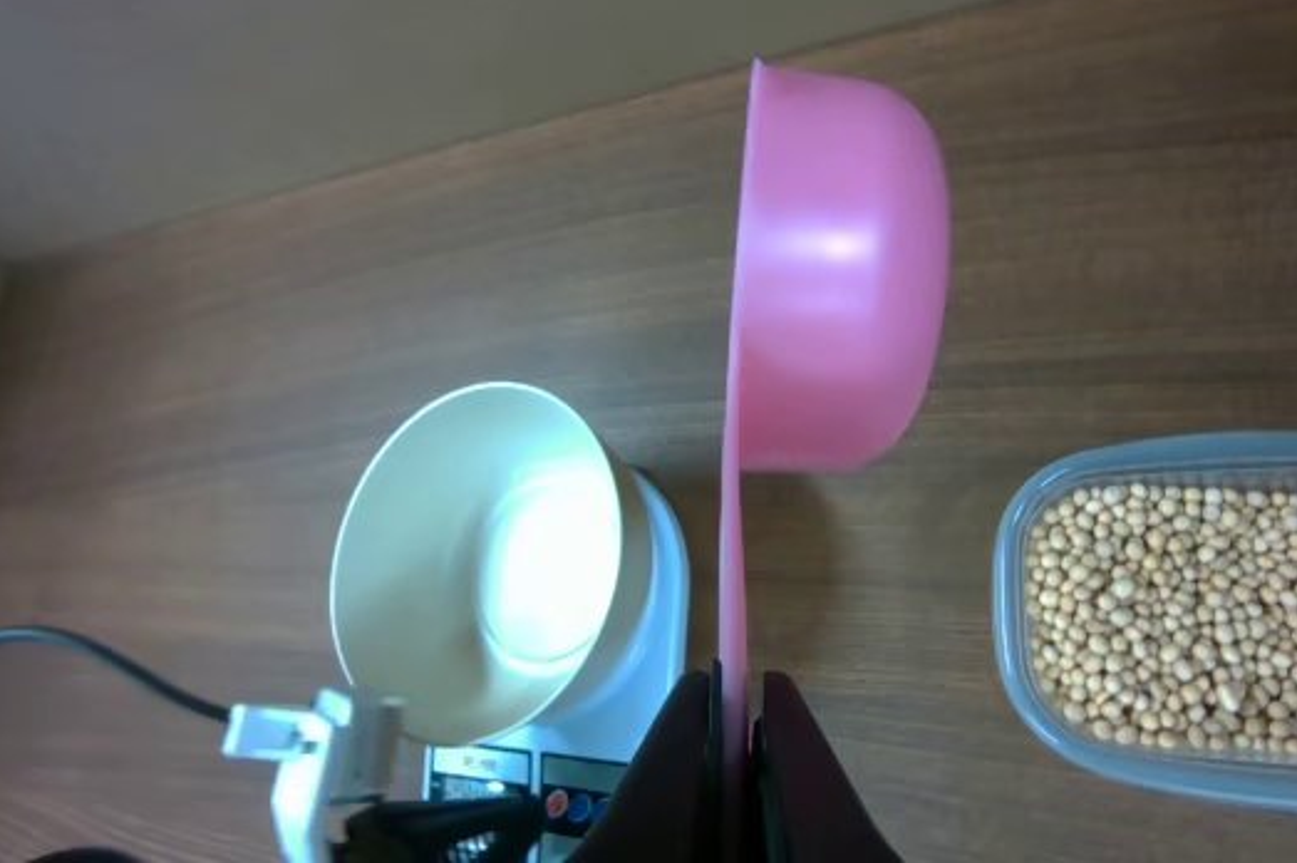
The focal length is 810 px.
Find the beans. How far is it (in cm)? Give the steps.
Pixel: (1243, 618)
Opposite edges: (1236, 746), (1250, 491)
Apparent span = sqrt((1250 - 1236)**2 + (746 - 491)**2) = 255 px
Physical span ~ 9.2 cm
Distance from the camera = focal length * physical span / apparent span = 810 * 9.2 / 255 = 29.2 cm
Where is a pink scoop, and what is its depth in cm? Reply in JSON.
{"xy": [834, 244], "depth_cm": 10.4}
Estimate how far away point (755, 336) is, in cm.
10.5
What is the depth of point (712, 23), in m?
0.50
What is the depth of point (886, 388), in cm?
11.2
